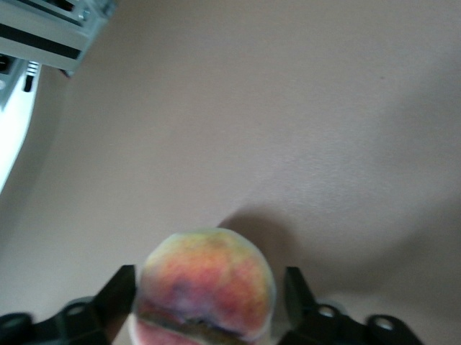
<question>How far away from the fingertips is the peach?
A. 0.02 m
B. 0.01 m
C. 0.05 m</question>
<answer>C</answer>
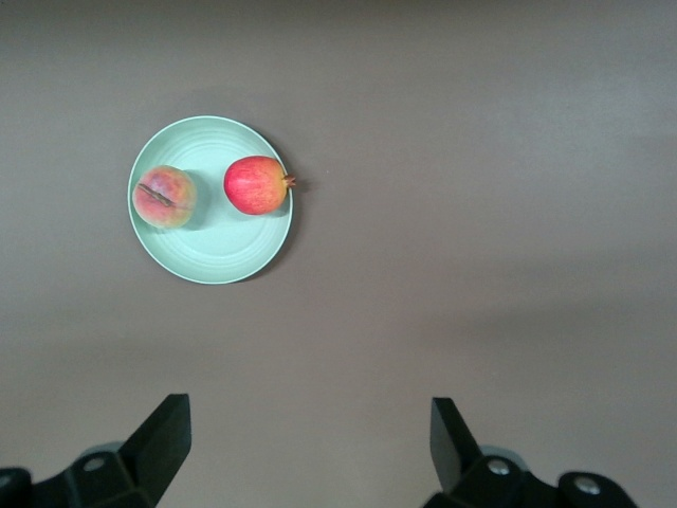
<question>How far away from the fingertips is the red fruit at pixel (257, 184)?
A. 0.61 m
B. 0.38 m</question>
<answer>B</answer>
